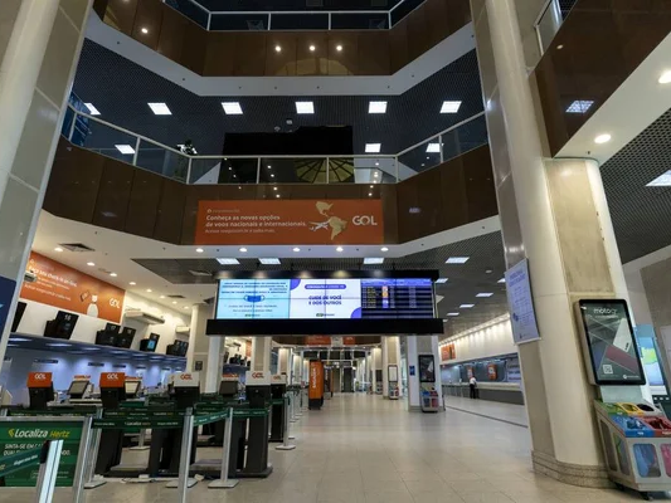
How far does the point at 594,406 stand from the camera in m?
4.43

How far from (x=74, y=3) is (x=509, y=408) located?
18.8 metres

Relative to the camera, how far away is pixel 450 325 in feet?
78.7

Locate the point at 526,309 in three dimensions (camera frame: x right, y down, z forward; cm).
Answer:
(252, 77, 511)

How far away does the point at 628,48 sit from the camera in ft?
12.6

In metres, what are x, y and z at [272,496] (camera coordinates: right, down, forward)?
(-0.67, 2.62, 4.21)

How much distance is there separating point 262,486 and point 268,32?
401 inches

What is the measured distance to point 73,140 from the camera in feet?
25.7

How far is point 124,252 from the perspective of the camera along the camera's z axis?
9.42 m

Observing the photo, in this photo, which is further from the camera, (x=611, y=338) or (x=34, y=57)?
(x=34, y=57)

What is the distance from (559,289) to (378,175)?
5062 millimetres

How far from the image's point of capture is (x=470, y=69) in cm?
948

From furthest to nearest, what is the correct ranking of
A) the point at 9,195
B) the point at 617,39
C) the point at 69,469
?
the point at 9,195 → the point at 617,39 → the point at 69,469

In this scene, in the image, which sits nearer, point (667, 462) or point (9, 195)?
point (667, 462)

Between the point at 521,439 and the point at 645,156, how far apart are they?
569 cm

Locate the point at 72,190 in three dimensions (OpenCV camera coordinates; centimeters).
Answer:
(-504, -117, 764)

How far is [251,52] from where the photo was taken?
10.1 metres

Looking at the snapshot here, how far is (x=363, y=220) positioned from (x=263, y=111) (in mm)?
4983

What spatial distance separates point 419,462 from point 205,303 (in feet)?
40.8

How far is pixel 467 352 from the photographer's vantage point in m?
27.3

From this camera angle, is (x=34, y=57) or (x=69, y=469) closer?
(x=69, y=469)

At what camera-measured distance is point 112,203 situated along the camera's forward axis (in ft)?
26.2

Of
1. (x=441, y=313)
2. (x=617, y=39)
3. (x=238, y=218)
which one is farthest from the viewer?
(x=441, y=313)
